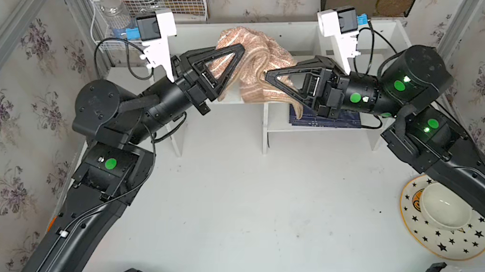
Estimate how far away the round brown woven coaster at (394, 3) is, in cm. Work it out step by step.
Edges: (375, 3), (413, 3)
Physical size ≈ 10.6 cm
Size in pixels = 413 - 375 = 38 px
Focal length ≈ 350 px
Distance from the camera = focal length * physical size / size in pixels = 350 * 10.6 / 38 = 97.6 cm
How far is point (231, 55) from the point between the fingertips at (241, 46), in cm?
2.1
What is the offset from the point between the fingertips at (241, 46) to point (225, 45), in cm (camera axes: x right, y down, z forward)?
-2.1, -0.1, -1.0
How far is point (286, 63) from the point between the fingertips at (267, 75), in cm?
3.2
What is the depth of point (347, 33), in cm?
45.9
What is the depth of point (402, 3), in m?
0.992
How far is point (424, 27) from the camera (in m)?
1.163
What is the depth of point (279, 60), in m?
0.488
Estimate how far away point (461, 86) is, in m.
1.175
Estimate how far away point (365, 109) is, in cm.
49.4
